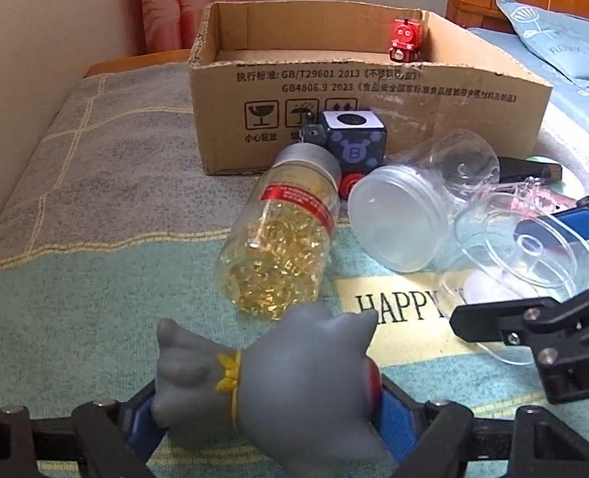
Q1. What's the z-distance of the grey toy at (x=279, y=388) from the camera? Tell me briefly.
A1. Maybe 11.5 cm.

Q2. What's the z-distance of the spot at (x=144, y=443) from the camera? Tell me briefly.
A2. Maybe 10.3 cm.

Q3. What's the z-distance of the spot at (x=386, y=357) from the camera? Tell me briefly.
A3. Maybe 18.0 cm.

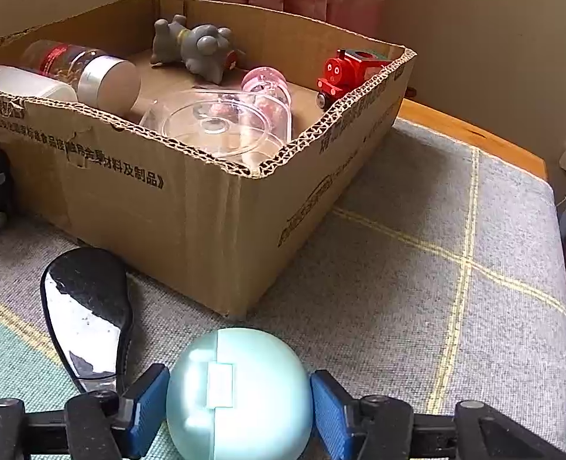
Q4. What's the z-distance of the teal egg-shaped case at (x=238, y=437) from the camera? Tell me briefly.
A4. Maybe 11.3 cm.

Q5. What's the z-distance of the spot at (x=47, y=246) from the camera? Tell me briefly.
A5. Maybe 20.3 cm.

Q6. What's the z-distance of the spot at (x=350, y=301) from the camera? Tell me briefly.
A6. Maybe 20.6 cm.

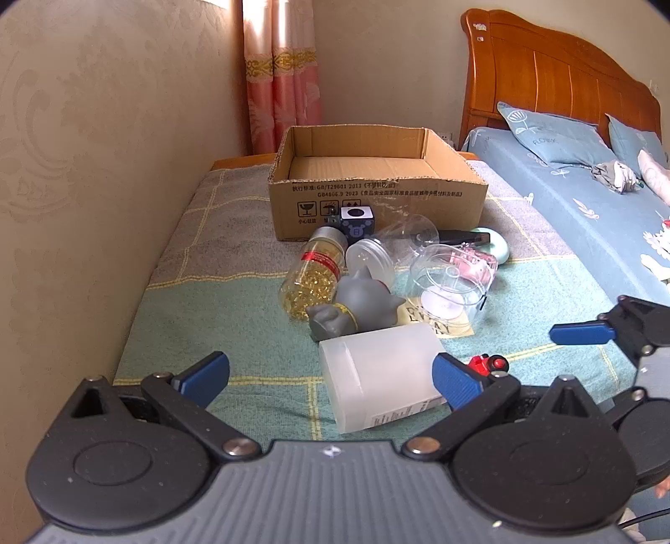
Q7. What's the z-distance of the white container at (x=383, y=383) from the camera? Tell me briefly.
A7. Maybe 18.8 cm.

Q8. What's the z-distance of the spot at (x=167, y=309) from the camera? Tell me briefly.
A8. Maybe 29.4 cm.

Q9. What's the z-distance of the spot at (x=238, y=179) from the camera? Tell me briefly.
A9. Maybe 49.3 cm.

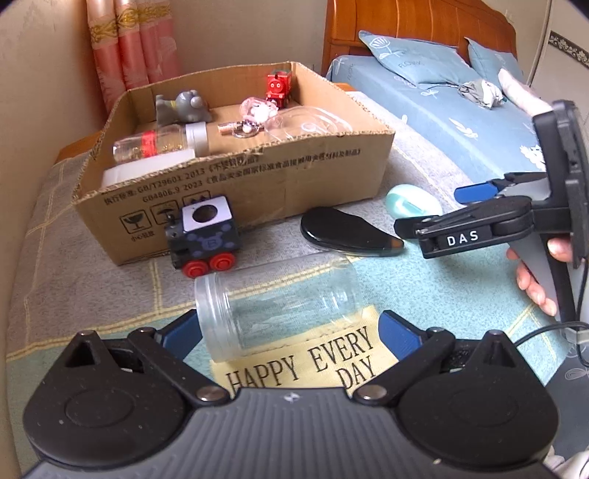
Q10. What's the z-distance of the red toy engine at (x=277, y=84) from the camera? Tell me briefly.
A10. Maybe 32.1 cm.

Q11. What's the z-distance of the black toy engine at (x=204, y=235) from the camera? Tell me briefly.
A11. Maybe 17.4 cm.

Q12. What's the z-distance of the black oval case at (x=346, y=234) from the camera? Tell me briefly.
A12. Maybe 21.9 cm.

